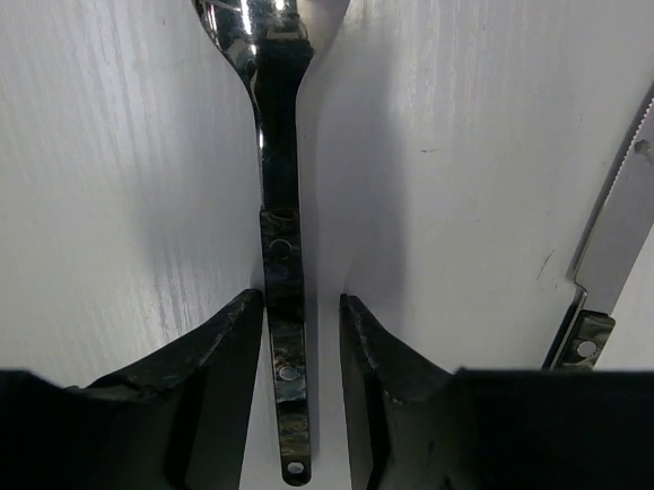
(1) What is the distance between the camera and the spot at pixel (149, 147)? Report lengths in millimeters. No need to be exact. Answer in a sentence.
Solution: From where the picture was taken, the spot at pixel (149, 147) is about 135 mm away.
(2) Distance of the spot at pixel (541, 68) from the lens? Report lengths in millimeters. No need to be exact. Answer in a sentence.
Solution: Measured from the camera, the spot at pixel (541, 68) is 129 mm away.
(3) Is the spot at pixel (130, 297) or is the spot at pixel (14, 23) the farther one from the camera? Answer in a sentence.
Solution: Comparing how far the spot at pixel (130, 297) and the spot at pixel (14, 23) are from the camera, the farther is the spot at pixel (130, 297).
